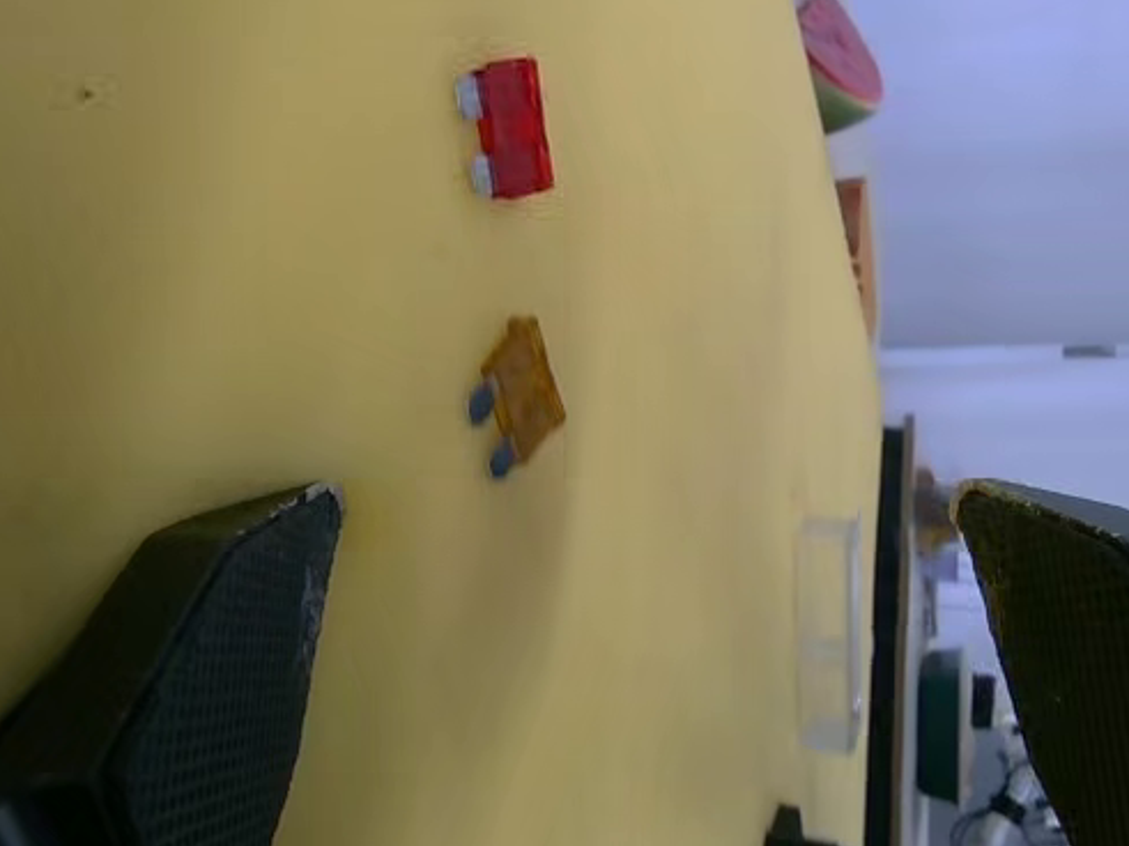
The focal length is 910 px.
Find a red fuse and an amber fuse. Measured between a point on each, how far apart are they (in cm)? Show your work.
Red fuse: at (509, 125), depth ≈ 12.2 cm
Amber fuse: at (520, 394), depth ≈ 13.5 cm
Offset across the image ≈ 3.6 cm
Depth offset = 13.5 - 12.2 = 1.3 cm
Straight-line distance = sqrt(offset across the image^2 + depth offset^2) = sqrt(3.6^2 + 1.3^2) = 3.8 cm
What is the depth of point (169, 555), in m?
0.069
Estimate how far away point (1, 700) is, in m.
0.061
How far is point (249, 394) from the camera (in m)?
0.087
